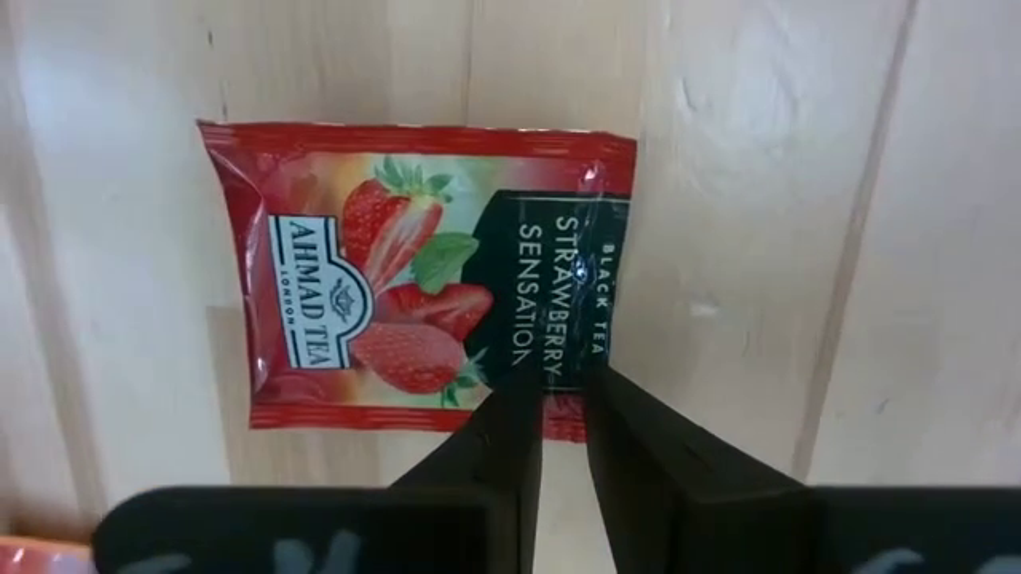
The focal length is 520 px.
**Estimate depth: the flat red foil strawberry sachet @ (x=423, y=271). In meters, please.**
Around 0.089 meters.

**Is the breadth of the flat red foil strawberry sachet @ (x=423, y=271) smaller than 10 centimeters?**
yes

